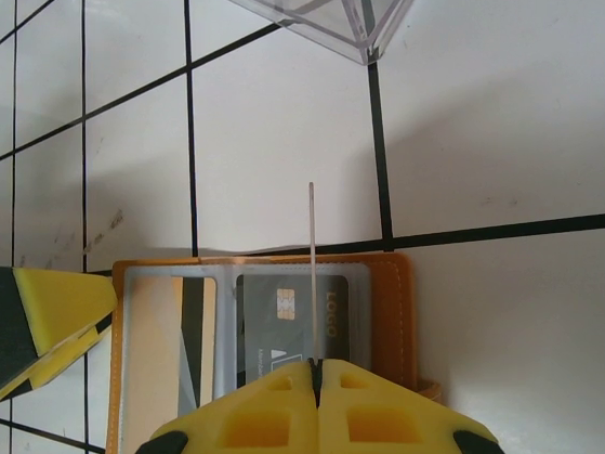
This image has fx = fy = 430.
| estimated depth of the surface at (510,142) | 0.130m. |
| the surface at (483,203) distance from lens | 0.134m. |
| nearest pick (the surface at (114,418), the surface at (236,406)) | The surface at (236,406). |
